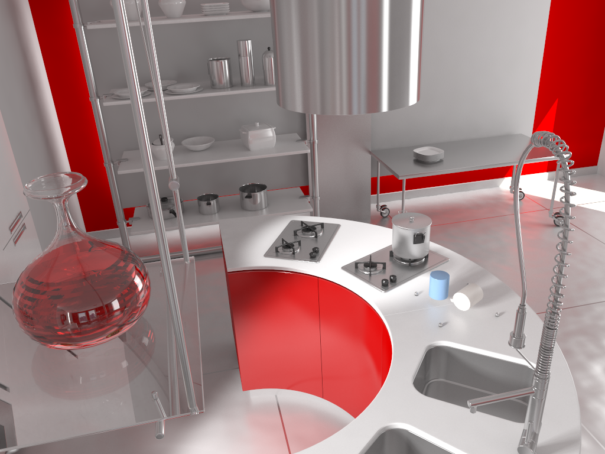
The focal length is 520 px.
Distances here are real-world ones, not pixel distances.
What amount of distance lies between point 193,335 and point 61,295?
0.21 meters

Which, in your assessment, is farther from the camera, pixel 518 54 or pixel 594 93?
pixel 594 93

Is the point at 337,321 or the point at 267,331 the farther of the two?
the point at 267,331

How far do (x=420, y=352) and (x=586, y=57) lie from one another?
471 centimetres

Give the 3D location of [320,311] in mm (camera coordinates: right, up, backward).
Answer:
(89, -416, -2588)

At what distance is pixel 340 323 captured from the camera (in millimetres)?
2529

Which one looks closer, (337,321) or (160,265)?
(160,265)

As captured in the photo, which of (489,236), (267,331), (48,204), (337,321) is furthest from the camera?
(489,236)

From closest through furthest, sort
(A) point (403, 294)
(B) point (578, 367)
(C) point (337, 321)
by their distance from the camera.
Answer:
(A) point (403, 294) → (C) point (337, 321) → (B) point (578, 367)

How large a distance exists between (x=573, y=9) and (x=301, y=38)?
14.0 ft

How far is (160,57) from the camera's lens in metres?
4.18

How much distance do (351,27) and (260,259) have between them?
3.98 ft

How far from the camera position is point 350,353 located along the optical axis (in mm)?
2542

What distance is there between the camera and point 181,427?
2.82m

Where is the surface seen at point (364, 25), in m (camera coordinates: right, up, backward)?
(0.23, 0.75, -1.95)

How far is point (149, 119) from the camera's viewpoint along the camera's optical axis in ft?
14.3

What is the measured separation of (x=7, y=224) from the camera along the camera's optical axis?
3053mm

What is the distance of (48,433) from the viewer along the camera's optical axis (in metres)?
0.69

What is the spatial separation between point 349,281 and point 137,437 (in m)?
1.44

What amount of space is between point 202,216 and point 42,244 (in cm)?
123

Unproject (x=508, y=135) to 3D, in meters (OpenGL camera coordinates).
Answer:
(1.99, 0.88, -5.07)

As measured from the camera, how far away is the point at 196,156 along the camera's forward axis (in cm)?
413

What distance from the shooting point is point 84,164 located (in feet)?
15.4
